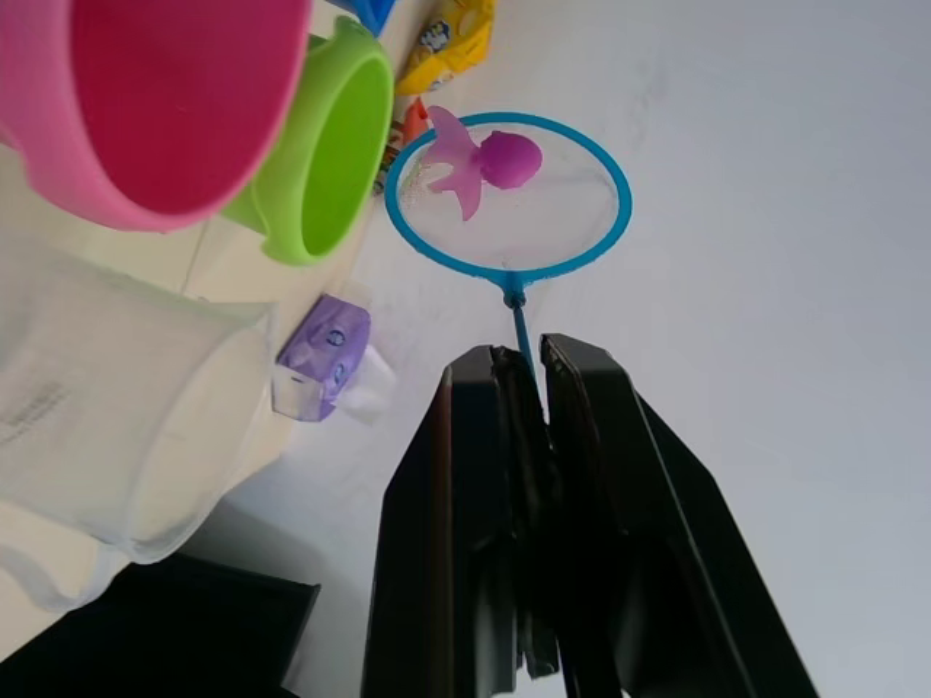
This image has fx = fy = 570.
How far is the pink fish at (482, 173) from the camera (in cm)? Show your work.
True size ≈ 3.1 cm
Opposite edges: (425, 154), (520, 186)
Size in pixels = √((520 − 425)² + (186 − 154)²) = 100 px
Depth = focal length × true size / size in pixels = 570 × 3.1 / 100 = 17.7 cm
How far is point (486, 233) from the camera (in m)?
0.171
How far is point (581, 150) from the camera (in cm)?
19.0
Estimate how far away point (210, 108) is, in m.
0.177
